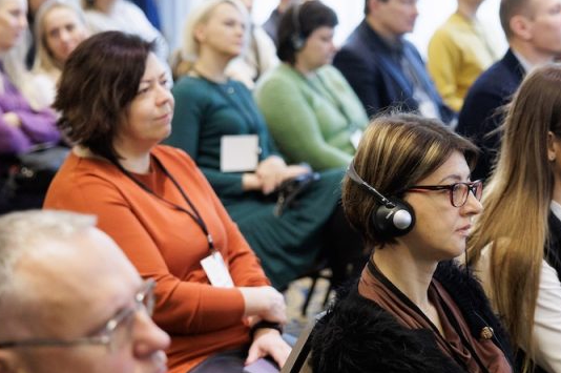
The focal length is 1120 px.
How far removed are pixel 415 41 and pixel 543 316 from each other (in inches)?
248

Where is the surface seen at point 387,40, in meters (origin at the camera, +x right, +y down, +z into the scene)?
(0.53, -0.72, 5.52)

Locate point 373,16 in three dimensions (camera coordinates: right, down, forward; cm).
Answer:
(46, -84, 554)

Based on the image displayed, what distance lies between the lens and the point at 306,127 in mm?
4615

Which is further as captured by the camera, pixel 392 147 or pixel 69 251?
pixel 392 147

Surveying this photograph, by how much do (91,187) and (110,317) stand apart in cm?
161

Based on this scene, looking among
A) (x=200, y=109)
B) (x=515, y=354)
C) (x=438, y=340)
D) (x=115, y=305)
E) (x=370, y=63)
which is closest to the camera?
(x=115, y=305)

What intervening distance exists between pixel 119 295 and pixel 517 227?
132 centimetres

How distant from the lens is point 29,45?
6.47 meters

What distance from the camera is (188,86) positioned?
13.6 feet

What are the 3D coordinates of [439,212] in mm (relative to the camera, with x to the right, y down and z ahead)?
(276, 45, 1930)

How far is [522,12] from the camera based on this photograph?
433 cm

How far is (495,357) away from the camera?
201cm

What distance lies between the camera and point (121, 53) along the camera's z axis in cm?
291

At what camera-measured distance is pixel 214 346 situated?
2816mm

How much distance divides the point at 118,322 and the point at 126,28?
21.0ft

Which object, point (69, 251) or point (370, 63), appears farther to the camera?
point (370, 63)

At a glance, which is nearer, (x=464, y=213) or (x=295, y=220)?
(x=464, y=213)

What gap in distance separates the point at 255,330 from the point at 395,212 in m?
1.09

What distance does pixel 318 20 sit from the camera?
4695 millimetres

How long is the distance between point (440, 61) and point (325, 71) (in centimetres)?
126

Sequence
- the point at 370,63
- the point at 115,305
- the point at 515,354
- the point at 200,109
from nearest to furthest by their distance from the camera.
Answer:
the point at 115,305 < the point at 515,354 < the point at 200,109 < the point at 370,63

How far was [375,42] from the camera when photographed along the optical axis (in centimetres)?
548
